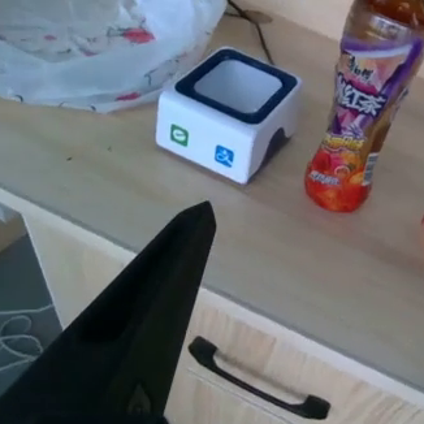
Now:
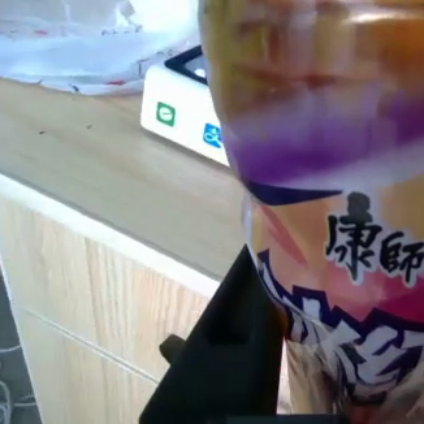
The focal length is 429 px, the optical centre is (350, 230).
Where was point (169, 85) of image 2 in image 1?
[180, 108]
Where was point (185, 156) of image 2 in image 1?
[200, 174]
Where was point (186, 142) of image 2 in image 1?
[200, 160]
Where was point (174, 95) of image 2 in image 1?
[186, 118]
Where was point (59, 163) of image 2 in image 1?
[90, 192]
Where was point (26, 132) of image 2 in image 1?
[57, 160]
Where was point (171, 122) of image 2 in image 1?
[184, 143]
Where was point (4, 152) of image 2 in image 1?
[42, 186]
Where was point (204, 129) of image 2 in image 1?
[216, 150]
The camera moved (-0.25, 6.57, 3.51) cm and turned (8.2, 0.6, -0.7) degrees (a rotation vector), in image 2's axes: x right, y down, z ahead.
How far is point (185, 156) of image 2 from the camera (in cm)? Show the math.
Same point in image 1: (200, 174)
Lens distortion: small
Without the rotation = (200, 174) rotated by (-8.2, -0.6, 0.7) degrees = (197, 234)
Shift in y = 234 - 156 = 78 px
Pixels from centre = 234 - 230 = 4 px
Depth = (focal length * move down - pixels from centre * move ahead) / shift = (429 * 6.57 - 4 * 3.51) / 78 = (2818.53 - 14.04) / 78 = 2804.49 / 78 = 36.0 cm
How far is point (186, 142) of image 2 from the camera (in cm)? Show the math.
Same point in image 1: (200, 160)
Lens distortion: small
Without the rotation = (200, 160) rotated by (-8.2, -0.6, 0.7) degrees = (197, 220)
Shift in y = 220 - 142 = 78 px
Pixels from centre = 220 - 230 = -10 px
Depth = (focal length * move down - pixels from centre * move ahead) / shift = (429 * 6.57 - (-10) * 3.51) / 78 = (2818.53 - (-35.1)) / 78 = 2853.63 / 78 = 36.6 cm
